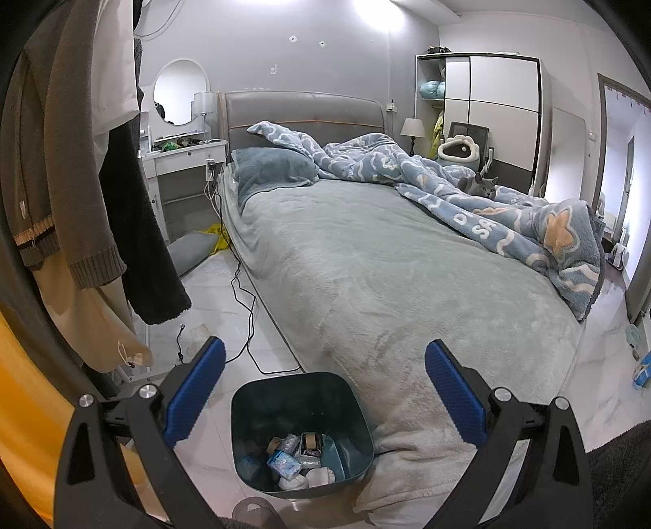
how far is point (305,427) from point (509,321) in real life
51.8 centimeters
Point (413,125) — depth?
222.0 centimeters
Could you estimate how far point (368,91) is from the camera?
196.6 centimeters
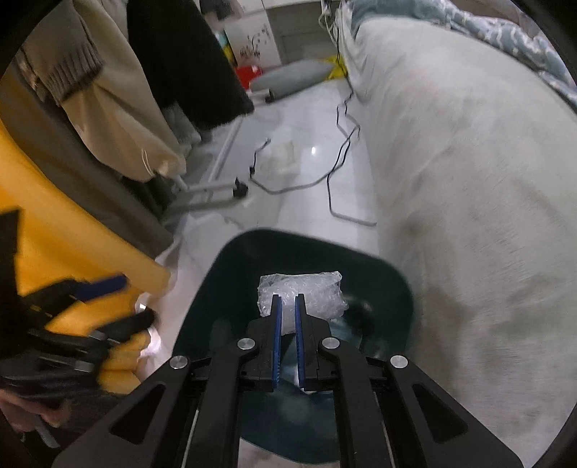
how far is point (222,144) from point (344,187) in real life
56.6 centimeters
Point (200,246) — depth?
62.4 centimeters
Could you estimate how far point (370,368) is from the camera?
6.7 centimeters
